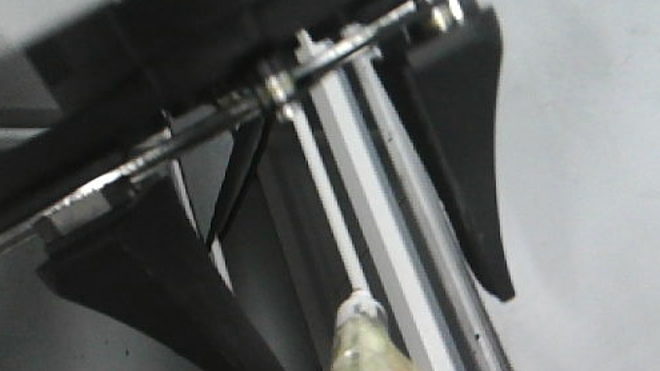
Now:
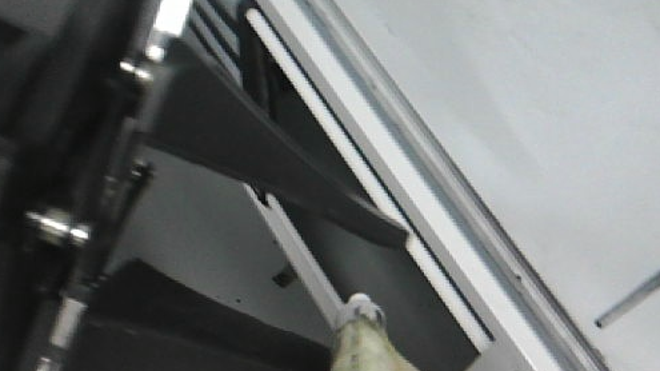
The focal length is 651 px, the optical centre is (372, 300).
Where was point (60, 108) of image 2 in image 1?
out of view
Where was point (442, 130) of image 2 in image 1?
hidden
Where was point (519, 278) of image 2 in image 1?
[477, 337]
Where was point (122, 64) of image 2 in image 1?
out of view
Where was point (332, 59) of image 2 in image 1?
[348, 115]
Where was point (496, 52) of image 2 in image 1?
[525, 121]
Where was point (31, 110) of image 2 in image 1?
out of view
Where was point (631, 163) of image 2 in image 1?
[625, 231]
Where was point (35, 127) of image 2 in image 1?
out of view
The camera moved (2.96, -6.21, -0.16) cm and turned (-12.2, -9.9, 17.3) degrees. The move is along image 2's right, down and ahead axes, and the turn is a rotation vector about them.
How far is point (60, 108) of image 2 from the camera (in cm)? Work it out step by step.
In image 1: out of view, so can't triangulate
Depth ≈ 13.5 cm
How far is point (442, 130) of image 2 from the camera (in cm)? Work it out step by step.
In image 1: hidden, so can't triangulate
Depth ≈ 30.6 cm
